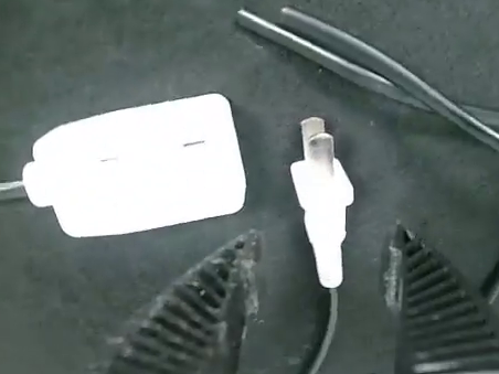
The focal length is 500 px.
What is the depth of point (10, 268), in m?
0.152
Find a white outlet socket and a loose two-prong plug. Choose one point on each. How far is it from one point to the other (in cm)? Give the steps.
White outlet socket: pixel (138, 162), depth ≈ 12.6 cm
Loose two-prong plug: pixel (321, 192), depth ≈ 14.2 cm
Gap across the image ≈ 4.7 cm
Depth gap = 14.2 - 12.6 = 1.6 cm
Total distance = √(gap across the image² + depth gap²) = √(4.7² + 1.6²) = 5.0 cm
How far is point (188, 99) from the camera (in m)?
0.139
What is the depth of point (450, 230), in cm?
16.5
